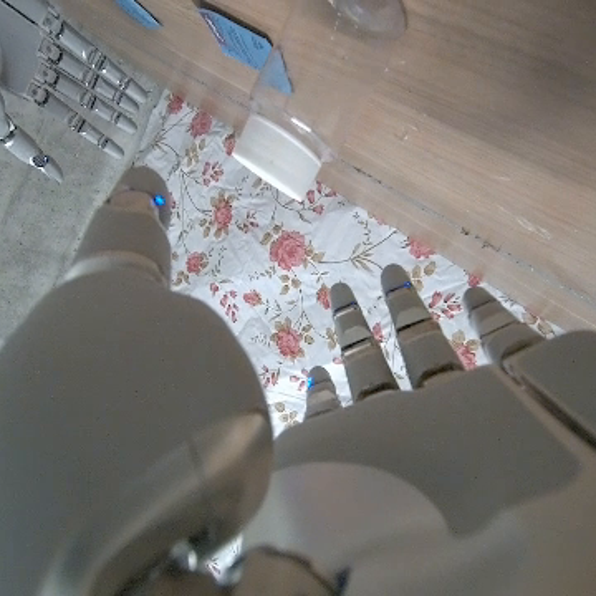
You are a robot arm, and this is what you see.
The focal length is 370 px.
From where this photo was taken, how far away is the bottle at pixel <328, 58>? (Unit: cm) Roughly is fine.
15

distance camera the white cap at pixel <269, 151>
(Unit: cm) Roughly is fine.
15

